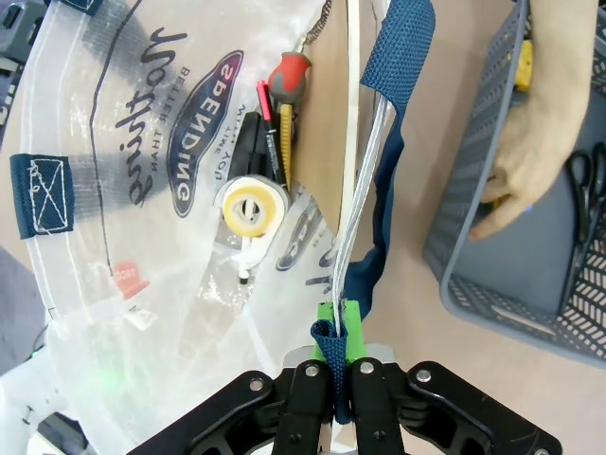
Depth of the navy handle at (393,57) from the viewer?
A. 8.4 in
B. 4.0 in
B
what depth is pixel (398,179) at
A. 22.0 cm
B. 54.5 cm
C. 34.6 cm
C
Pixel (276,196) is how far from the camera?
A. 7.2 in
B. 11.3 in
B
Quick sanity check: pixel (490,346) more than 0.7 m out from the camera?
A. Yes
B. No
B
